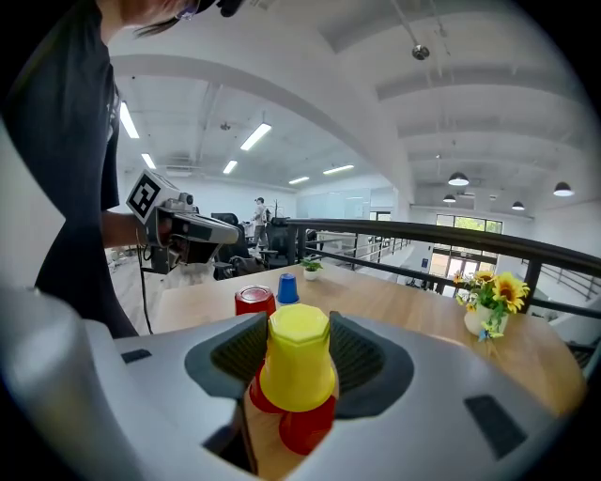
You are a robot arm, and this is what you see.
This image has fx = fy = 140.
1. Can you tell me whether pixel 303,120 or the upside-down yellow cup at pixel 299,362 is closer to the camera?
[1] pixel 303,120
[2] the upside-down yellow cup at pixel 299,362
[2] the upside-down yellow cup at pixel 299,362
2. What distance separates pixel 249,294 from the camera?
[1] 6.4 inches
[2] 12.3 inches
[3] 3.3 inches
[1] 6.4 inches
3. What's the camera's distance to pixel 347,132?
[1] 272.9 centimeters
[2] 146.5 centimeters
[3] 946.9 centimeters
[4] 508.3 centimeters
[2] 146.5 centimeters
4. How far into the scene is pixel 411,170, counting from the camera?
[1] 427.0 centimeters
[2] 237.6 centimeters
[1] 427.0 centimeters
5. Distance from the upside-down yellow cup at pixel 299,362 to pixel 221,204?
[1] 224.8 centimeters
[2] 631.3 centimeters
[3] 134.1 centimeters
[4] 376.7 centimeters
[2] 631.3 centimeters
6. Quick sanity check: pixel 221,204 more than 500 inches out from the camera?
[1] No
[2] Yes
[1] No
